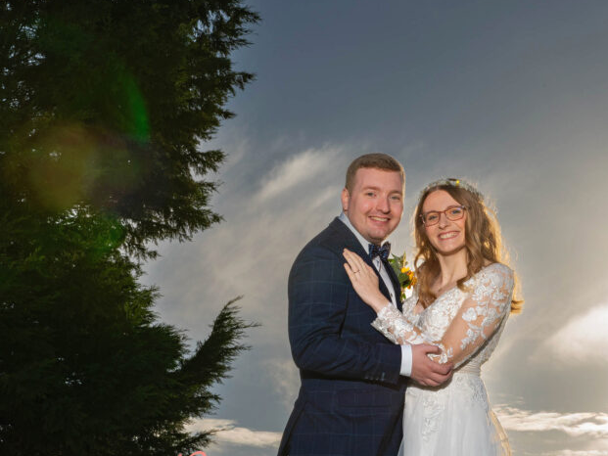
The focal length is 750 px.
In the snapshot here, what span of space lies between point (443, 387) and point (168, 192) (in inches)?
494

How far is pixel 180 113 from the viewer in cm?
1689

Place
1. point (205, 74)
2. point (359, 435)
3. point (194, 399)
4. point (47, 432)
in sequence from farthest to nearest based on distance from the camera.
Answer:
1. point (205, 74)
2. point (194, 399)
3. point (47, 432)
4. point (359, 435)

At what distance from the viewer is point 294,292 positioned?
4408 millimetres

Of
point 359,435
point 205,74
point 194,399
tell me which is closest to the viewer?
point 359,435

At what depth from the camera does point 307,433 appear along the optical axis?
4.28 meters

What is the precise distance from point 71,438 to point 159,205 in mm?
6133

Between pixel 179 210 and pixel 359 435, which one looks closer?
pixel 359 435

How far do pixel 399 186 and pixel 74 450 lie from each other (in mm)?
8934

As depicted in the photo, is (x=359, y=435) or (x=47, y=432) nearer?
(x=359, y=435)

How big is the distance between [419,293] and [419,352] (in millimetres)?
924

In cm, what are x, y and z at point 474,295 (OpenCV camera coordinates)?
(104, 41, 452)

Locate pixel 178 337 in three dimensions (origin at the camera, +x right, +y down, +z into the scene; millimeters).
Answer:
(-2343, 2052, 14254)

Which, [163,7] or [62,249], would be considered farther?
[163,7]

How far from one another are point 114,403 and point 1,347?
197cm

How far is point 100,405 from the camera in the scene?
12.2 m

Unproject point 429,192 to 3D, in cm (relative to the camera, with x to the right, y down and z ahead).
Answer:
(84, -24, 501)

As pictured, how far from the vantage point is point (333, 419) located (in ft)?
13.9

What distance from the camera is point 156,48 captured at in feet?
50.1

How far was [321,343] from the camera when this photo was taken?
4163 mm

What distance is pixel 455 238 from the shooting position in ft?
15.8

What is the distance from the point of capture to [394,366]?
4163 millimetres

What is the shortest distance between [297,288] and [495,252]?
1371 millimetres
